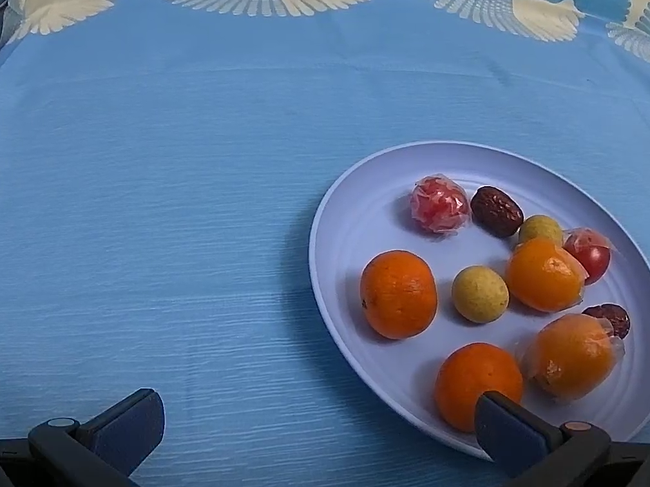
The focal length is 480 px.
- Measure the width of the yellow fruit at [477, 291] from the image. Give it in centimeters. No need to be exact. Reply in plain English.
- Around 3 cm, I'd say.
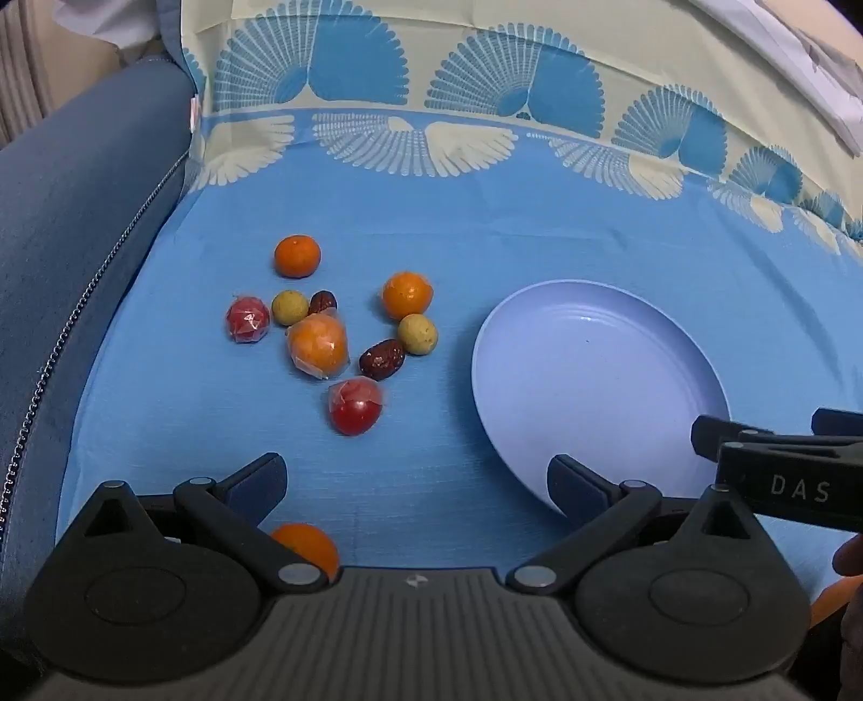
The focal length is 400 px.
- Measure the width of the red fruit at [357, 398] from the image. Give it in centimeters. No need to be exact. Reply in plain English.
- Around 3 cm, I'd say.
